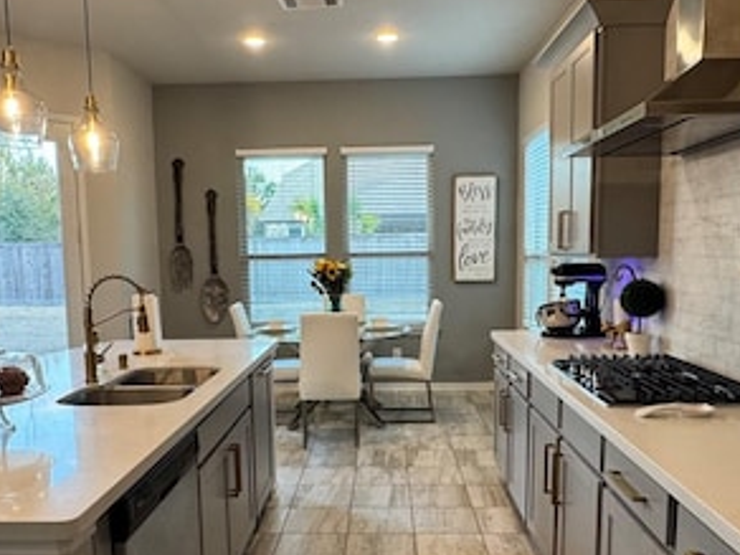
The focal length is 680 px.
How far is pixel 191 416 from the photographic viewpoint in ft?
6.83

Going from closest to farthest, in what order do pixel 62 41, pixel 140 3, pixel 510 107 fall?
pixel 140 3 < pixel 62 41 < pixel 510 107

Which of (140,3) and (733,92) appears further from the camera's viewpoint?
(140,3)

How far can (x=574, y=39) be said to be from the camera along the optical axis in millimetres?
3254

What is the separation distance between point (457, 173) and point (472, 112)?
0.55 metres

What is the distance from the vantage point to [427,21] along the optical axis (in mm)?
4660

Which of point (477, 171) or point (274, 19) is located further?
point (477, 171)

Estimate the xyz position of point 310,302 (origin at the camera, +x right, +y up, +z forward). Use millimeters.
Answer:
(-577, -265, 6441)

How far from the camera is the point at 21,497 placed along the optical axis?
1.40 m

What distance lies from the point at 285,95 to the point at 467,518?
4.27 m

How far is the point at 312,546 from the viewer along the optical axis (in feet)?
10.4

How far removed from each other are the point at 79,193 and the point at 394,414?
3.02 meters

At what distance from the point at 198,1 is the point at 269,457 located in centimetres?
277

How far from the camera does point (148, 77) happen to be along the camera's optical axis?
6.09 meters

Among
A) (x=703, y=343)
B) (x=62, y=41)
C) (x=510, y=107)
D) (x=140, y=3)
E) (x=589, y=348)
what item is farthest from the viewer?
(x=510, y=107)

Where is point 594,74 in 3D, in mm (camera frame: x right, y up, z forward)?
(945, 844, 2946)

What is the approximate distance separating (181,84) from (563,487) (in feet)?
17.2

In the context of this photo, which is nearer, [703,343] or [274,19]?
[703,343]

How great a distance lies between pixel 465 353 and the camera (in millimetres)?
6349

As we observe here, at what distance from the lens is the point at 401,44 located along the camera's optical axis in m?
5.20

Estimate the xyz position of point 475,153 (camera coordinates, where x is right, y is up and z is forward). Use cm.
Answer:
(94, 110, 623)

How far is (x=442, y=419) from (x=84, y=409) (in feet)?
11.9

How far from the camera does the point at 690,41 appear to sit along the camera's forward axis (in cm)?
228
